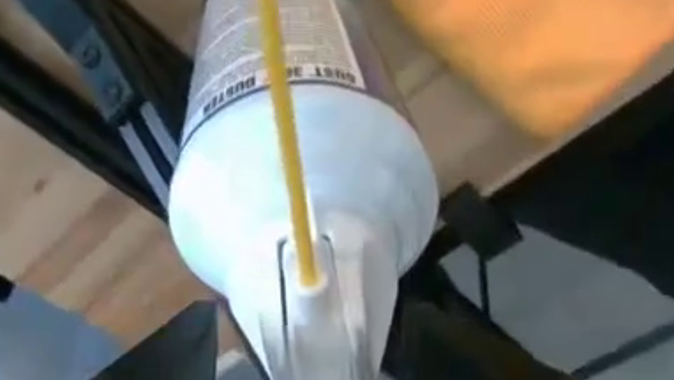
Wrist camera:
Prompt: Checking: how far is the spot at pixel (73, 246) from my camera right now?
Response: 347 mm or so.

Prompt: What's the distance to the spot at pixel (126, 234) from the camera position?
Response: 345 mm or so.

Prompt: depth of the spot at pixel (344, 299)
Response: About 116 mm from the camera.

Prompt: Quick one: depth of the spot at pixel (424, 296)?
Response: That's 346 mm.

